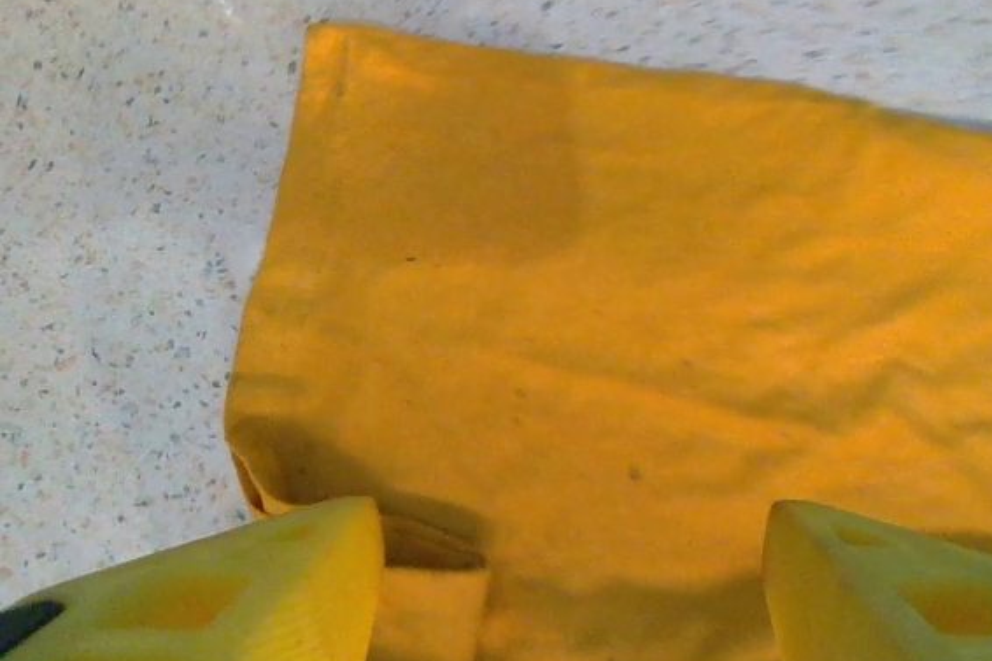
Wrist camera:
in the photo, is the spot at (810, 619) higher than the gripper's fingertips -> No.
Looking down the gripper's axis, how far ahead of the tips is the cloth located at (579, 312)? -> 12.8 centimetres.
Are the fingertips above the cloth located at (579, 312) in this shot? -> No.
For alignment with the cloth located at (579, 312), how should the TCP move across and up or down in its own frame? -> Right 0.2 centimetres and down 3.6 centimetres.
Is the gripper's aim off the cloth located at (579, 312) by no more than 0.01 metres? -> No.
